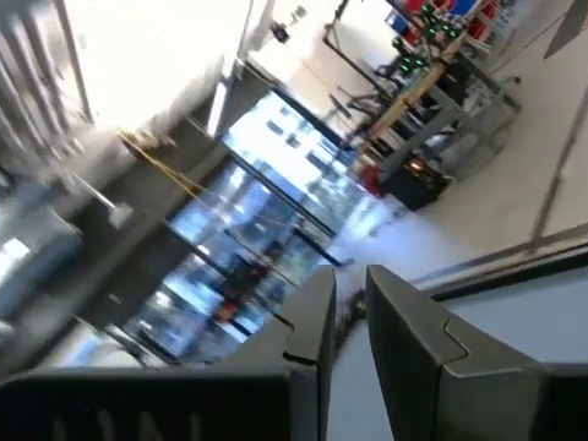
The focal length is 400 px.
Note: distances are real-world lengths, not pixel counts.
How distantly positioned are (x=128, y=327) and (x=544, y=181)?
3920 mm

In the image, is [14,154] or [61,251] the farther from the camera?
[61,251]

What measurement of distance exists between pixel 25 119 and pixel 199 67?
1883 millimetres

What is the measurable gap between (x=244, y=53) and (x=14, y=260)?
315.1 centimetres

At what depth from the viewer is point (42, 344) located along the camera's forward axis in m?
4.004

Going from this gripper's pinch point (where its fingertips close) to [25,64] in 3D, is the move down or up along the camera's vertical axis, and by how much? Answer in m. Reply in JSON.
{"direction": "up", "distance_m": 0.973}

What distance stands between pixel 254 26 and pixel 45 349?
4014mm

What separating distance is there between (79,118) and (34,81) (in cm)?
75.7

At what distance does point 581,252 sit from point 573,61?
336.3 centimetres

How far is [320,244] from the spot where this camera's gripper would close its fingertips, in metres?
4.546

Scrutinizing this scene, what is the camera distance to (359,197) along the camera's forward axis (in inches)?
188.00

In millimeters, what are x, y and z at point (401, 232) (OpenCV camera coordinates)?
(1035, 113, 3785)

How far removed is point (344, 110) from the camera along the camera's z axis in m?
4.568

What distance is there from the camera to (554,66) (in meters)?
3.187

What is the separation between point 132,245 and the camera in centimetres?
432.0

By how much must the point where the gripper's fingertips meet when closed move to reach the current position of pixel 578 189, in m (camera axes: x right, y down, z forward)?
(1.394, -0.173, 1.764)

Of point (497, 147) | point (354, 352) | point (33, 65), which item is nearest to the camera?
point (354, 352)

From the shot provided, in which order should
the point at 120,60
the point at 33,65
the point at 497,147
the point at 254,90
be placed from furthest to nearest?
the point at 254,90 → the point at 120,60 → the point at 497,147 → the point at 33,65

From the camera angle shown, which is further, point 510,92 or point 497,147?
point 510,92

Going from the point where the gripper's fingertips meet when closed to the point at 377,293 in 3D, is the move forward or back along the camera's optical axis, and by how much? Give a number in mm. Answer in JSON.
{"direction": "back", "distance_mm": 17}

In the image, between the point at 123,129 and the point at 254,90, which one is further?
the point at 254,90

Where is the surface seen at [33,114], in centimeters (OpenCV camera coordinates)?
(-183.2, -74.8, 293.3)

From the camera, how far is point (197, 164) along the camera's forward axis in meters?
4.591

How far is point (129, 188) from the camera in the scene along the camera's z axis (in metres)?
4.429

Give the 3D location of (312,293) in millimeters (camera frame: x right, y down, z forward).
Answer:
(4, 16, 86)

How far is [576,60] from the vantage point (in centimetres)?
290.1

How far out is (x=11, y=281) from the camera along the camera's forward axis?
12.937 feet
